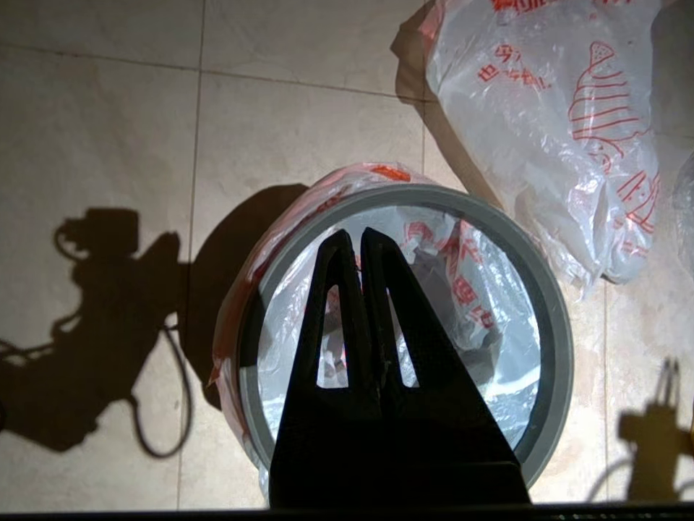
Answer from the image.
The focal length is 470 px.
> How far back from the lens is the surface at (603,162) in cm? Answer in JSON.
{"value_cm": 62.9}
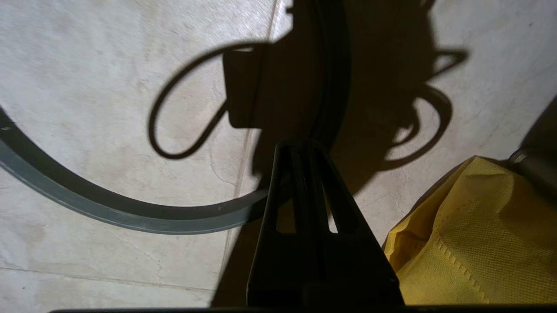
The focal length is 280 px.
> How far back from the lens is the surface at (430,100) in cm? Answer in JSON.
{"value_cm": 20.1}
